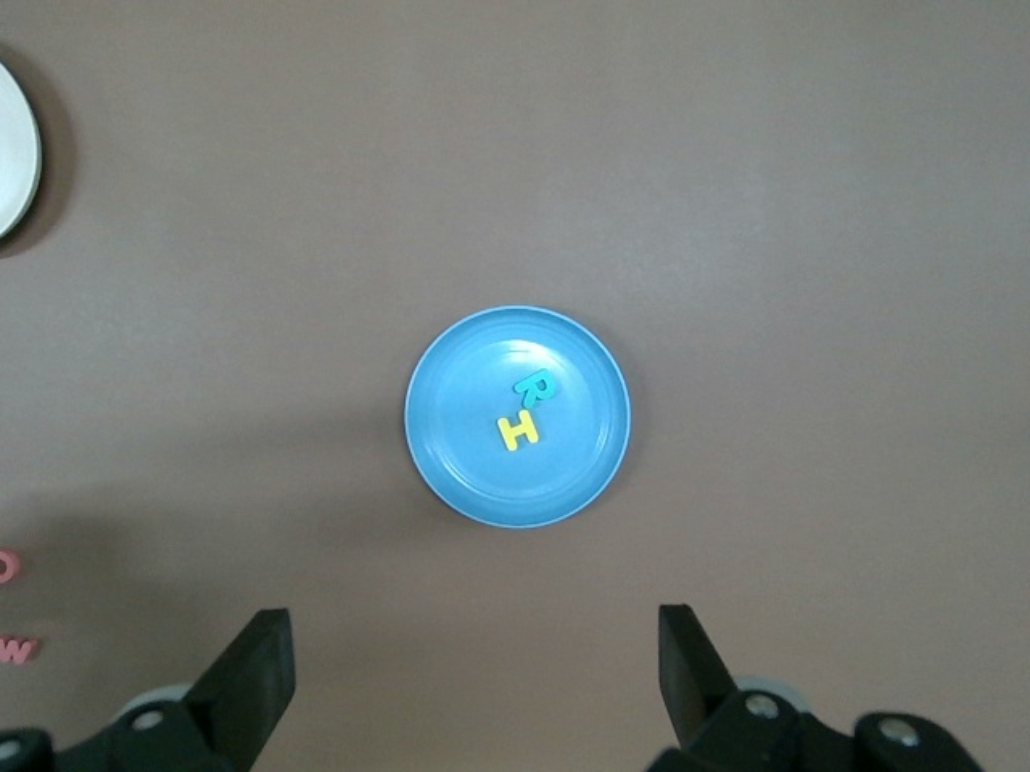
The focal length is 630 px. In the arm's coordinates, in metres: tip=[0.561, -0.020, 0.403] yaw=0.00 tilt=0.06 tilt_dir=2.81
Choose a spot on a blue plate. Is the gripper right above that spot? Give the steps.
Blue plate: at (517, 409)
Where the gripper would land: (528, 413)
Gap right in the picture ≈ -0.010 m
Gap up in the picture ≈ 0.003 m
Picture right, in the arm's axes = (cos(yaw), sin(yaw)) = (cos(0.00), sin(0.00)) = (1.000, 0.000)
Picture up, in the arm's axes = (-sin(yaw), cos(yaw)) = (0.000, 1.000)
Move = gap right × picture right + gap up × picture up = -0.010 × (1.000, 0.000) + 0.003 × (0.000, 1.000) = (-0.010, 0.003) m
Target = tip + move = (0.561, -0.020) + (-0.010, 0.003) = (0.551, -0.017) m
Distance to move = √((-0.010)² + 0.003²) = 0.010 m
Lined up (within 0.02 m)? 0.010 < 0.02, so yes
